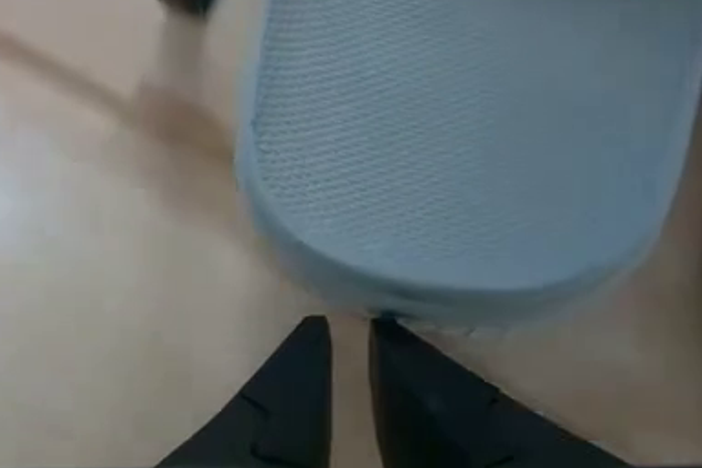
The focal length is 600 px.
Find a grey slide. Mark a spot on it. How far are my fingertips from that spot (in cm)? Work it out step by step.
Where the fingertips would meet: at (364, 345), depth ≈ 10.9 cm
Grey slide: at (474, 90), depth ≈ 10.7 cm
Ahead = object depth - fingertip depth = 10.7 - 10.9 = -0.2 cm
Right of the fingertips ≈ 2.0 cm
Down from the fingertips ≈ -4.6 cm
Total distance = √(ahead² + right² + down²) = √((-0.2)² + 2.0² + (-4.6)²) = 5.0 cm
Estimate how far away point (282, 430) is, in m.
0.065
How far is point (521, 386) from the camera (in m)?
0.119
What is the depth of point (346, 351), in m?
0.124
